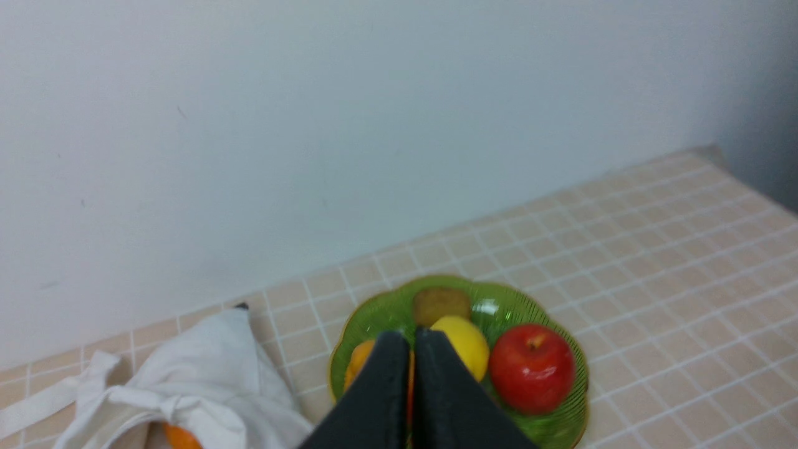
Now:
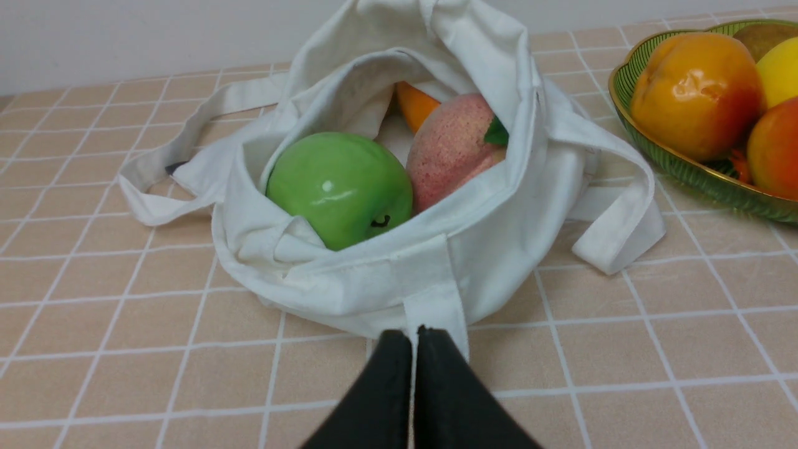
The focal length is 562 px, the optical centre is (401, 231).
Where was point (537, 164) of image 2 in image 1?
out of view
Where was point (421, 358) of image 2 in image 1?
on the gripper
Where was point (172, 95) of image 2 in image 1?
out of view
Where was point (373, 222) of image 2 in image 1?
out of view
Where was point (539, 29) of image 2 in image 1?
[280, 274]
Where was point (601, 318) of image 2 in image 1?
out of view
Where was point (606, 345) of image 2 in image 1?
out of view
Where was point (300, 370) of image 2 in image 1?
out of view
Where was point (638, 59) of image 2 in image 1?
[350, 332]
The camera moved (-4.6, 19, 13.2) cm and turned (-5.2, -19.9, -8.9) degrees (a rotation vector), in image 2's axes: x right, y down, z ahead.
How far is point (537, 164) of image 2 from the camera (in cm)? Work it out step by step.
Match in image 1: out of view, so can't triangulate
Estimated depth ≈ 26.9 cm
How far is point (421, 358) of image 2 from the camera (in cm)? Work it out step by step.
Match in image 1: it moves with the camera, so can't triangulate
Estimated depth ≈ 10.2 cm
